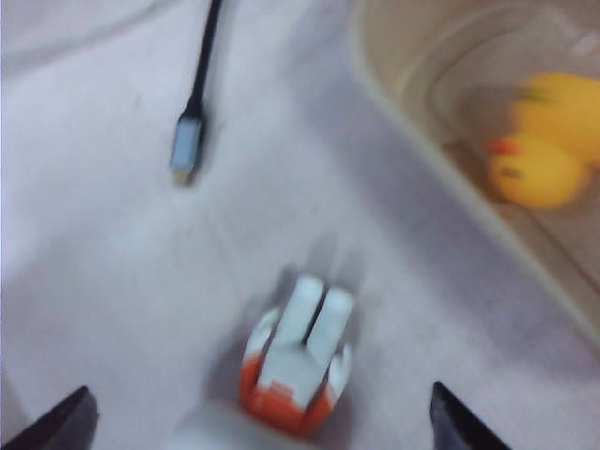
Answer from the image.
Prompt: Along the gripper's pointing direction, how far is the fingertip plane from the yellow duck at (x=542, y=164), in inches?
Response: Estimated 2.6 in.

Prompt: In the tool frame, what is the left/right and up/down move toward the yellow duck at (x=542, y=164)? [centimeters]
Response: Shift 8.3 cm right and 2.7 cm up.

